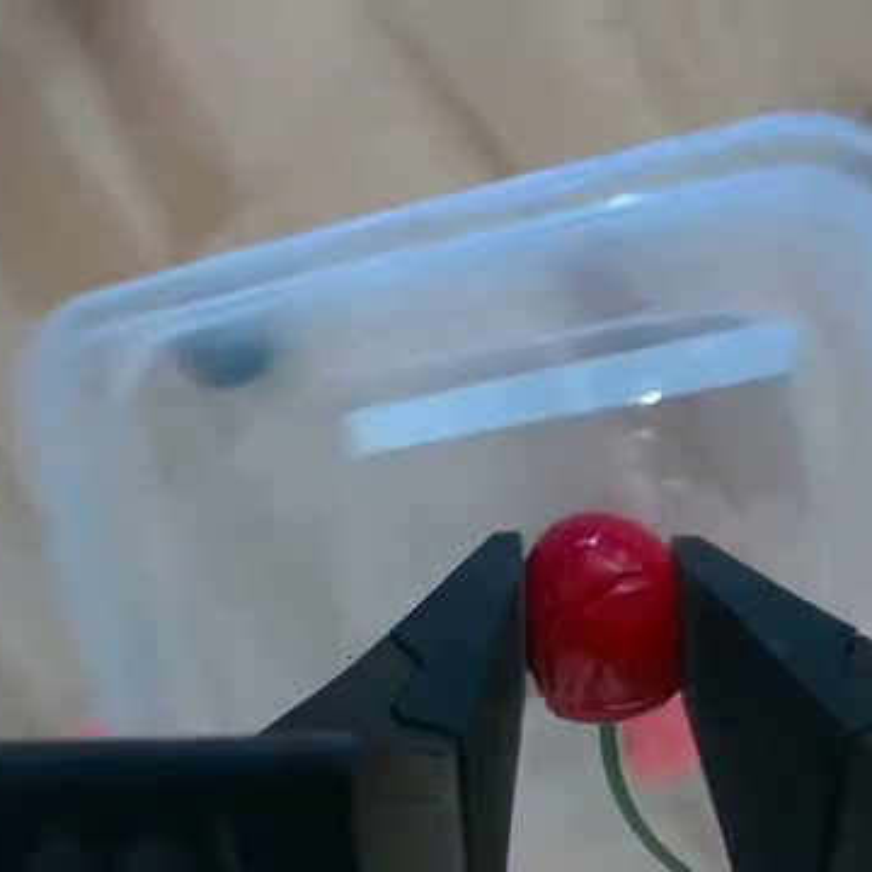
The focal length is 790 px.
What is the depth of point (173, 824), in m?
0.035
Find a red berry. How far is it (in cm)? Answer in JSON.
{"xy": [601, 592], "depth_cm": 9.3}
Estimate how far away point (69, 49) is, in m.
0.221
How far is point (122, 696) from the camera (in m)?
0.253
